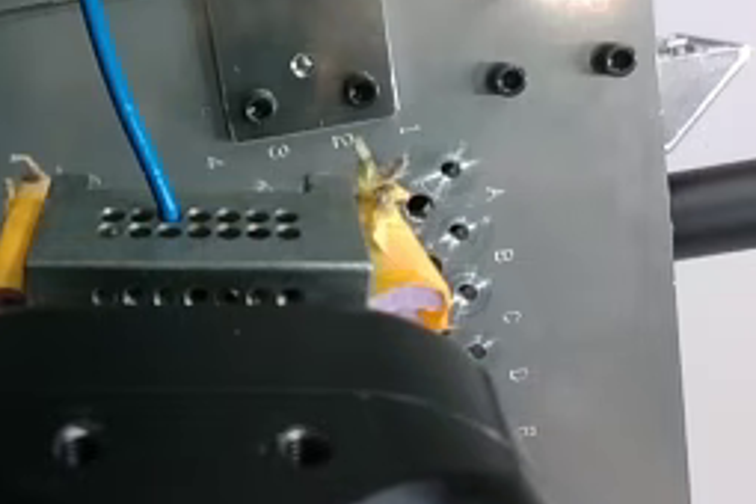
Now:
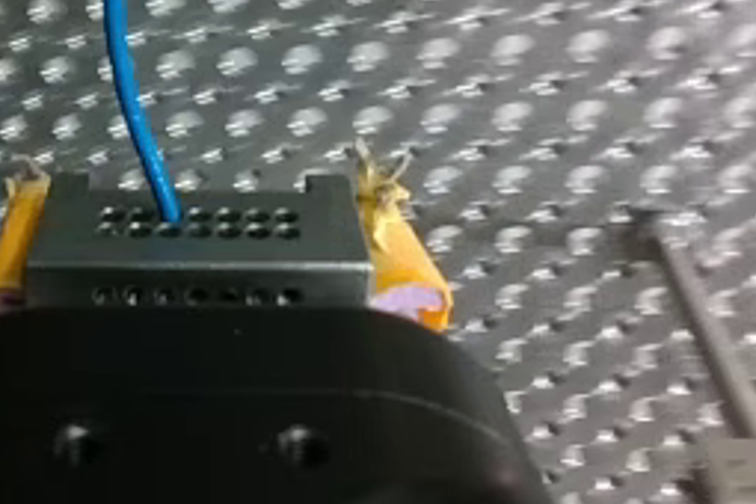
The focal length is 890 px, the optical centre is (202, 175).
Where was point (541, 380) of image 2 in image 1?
out of view
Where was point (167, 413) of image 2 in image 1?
on the gripper
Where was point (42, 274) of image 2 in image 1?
on the gripper
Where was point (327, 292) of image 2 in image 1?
on the gripper
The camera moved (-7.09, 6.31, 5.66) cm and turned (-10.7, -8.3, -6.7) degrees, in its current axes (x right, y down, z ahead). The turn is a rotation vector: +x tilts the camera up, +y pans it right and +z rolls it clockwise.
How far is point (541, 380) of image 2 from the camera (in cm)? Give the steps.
In image 1: out of view, so can't triangulate
Estimated depth: about 31.4 cm
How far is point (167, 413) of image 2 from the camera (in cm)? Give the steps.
In image 1: it moves with the camera, so can't triangulate
Estimated depth: about 7.7 cm
